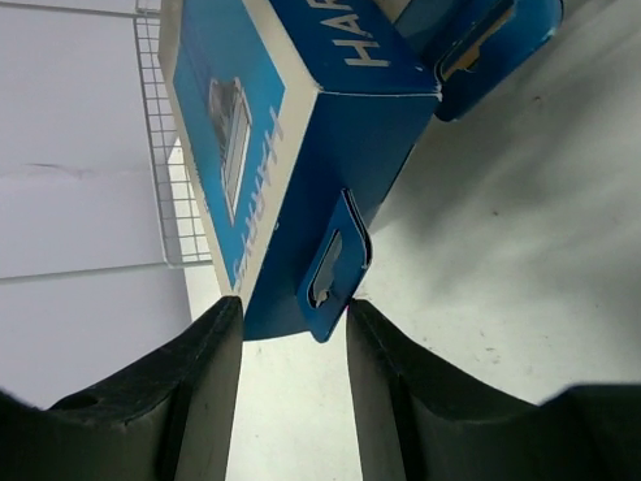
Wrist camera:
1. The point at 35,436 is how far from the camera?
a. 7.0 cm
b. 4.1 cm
b. 4.1 cm
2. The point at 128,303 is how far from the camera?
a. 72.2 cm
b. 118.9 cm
a. 72.2 cm
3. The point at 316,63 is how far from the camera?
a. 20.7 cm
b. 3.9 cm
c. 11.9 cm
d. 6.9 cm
c. 11.9 cm
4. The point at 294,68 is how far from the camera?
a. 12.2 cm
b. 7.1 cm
a. 12.2 cm
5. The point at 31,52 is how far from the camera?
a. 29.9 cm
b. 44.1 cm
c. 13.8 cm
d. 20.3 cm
b. 44.1 cm
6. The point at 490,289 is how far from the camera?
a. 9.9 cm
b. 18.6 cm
b. 18.6 cm
